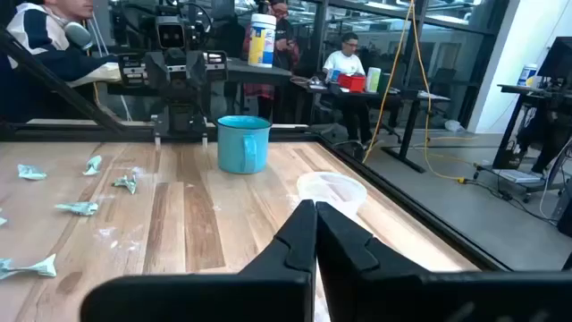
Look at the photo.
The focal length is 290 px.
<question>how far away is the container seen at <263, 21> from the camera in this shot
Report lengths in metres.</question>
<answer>1.252 metres</answer>
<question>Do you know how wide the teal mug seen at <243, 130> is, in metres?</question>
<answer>0.095 metres</answer>
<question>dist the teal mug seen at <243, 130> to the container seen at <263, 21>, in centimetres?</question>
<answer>90.8 centimetres</answer>
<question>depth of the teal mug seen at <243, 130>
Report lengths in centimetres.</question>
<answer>53.1 centimetres</answer>
